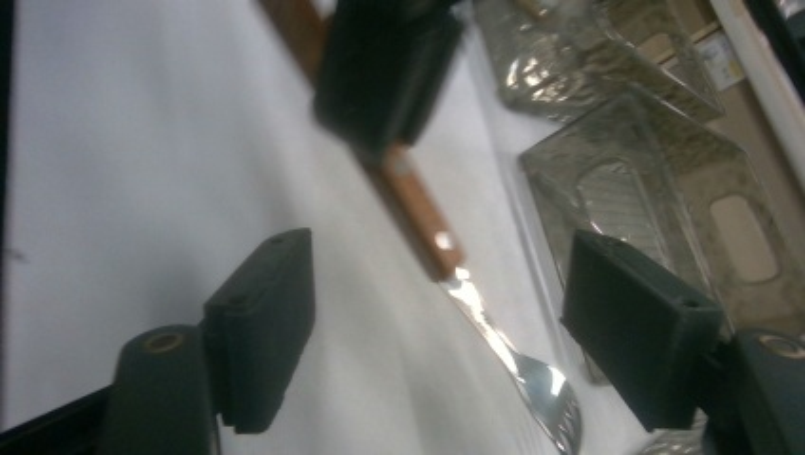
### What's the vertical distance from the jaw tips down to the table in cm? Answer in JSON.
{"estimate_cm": 5.6}

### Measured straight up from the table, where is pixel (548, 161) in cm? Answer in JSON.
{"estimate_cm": 2.0}

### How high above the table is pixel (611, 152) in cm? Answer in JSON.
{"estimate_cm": 5.5}

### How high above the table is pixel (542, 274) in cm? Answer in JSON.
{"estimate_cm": 0.0}

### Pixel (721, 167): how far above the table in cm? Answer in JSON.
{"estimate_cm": 5.3}

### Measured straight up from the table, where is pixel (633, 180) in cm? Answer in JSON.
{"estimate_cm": 6.0}

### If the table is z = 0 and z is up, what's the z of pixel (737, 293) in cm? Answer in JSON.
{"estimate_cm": 2.4}

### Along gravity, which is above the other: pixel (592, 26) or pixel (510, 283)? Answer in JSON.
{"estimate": "pixel (592, 26)"}

